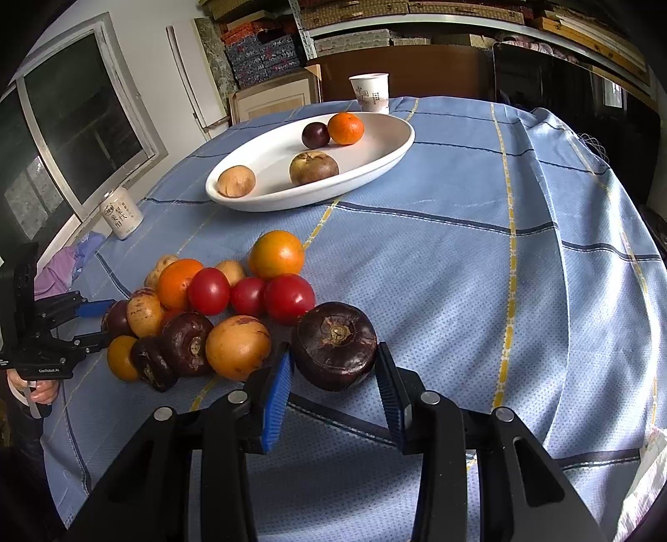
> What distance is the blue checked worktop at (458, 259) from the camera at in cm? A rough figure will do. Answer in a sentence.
The camera sees the blue checked worktop at (458, 259) at a depth of 16 cm.
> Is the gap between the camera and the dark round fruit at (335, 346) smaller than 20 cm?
Yep.
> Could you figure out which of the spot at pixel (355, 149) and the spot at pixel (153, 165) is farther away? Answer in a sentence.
Of the spot at pixel (355, 149) and the spot at pixel (153, 165), the one farther from the camera is the spot at pixel (153, 165).
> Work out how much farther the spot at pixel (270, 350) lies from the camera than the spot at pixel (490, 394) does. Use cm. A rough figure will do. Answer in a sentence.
Subtracting the depth of the spot at pixel (490, 394) from that of the spot at pixel (270, 350) gives 4 cm.
